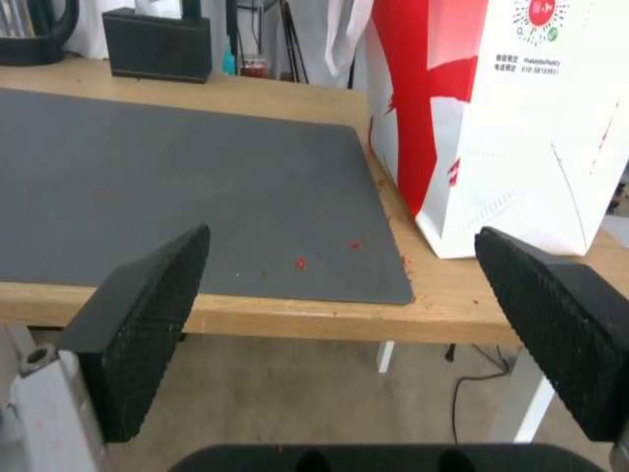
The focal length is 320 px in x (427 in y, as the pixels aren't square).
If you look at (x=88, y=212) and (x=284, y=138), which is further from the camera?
(x=284, y=138)

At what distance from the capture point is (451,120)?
30.5 centimetres

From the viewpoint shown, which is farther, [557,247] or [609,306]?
[557,247]

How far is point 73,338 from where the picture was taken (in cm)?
6.8

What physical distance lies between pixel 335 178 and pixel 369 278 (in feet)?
0.582

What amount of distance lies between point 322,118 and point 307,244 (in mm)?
383

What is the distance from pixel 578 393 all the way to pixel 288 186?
1.227 feet

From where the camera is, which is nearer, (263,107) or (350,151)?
(350,151)

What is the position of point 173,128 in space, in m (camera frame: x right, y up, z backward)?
(-0.234, 0.133, -0.526)

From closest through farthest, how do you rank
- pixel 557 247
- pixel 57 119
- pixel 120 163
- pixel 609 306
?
pixel 609 306 → pixel 557 247 → pixel 120 163 → pixel 57 119

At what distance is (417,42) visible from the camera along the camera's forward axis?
1.038 feet

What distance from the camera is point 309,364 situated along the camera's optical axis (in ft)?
4.239

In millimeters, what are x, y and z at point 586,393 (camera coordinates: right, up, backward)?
(66, -28, -77)

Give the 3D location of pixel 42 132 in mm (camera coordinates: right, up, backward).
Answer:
(-395, 113, -460)

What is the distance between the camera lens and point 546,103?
29.1cm

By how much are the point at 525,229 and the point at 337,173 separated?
244mm

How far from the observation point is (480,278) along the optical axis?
33.1 centimetres

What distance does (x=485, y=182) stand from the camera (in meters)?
0.318

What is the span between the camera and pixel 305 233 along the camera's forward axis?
358 millimetres

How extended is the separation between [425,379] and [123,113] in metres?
1.256

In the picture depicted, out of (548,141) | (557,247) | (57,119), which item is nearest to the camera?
(548,141)

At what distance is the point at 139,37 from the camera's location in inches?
26.86

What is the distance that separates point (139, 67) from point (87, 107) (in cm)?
19.4
